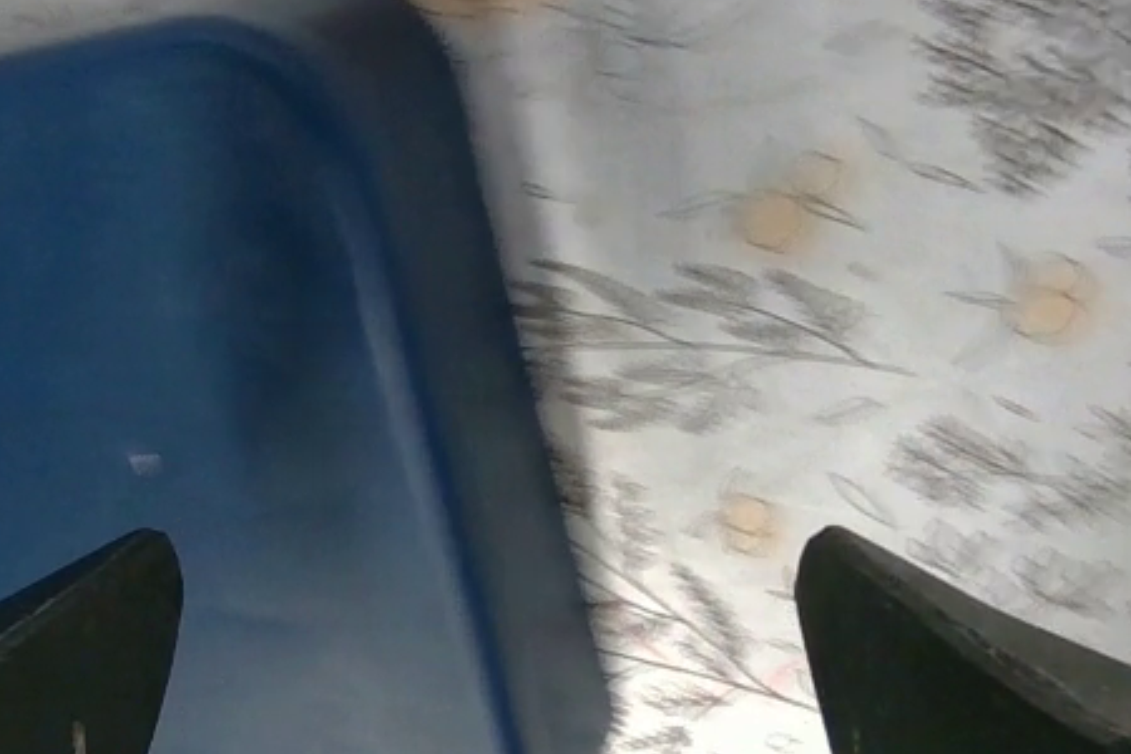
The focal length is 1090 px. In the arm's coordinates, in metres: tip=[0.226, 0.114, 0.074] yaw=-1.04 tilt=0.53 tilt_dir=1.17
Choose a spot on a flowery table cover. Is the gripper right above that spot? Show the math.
Flowery table cover: pixel (1011, 111)
Going straight down, the gripper lands at: (615, 349)
Gap right in the image ≈ 0.061 m
Gap up in the image ≈ 0.049 m
Image right, in the arm's axes = (cos(yaw), sin(yaw)) = (cos(-1.04), sin(-1.04)) = (0.506, -0.862)
Image up, in the arm's axes = (-sin(yaw), cos(yaw)) = (0.862, 0.506)
Move = gap right × image right + gap up × image up = 0.061 × (0.506, -0.862) + 0.049 × (0.862, 0.506) = (0.073, -0.028) m
Goal = tip + move = (0.226, 0.114) + (0.073, -0.028) = (0.299, 0.086) m
Length of the move = √(0.073² + (-0.028)²) = 0.078 m
Lined up (within 0.02 m)? 0.078 ≥ 0.02, so no
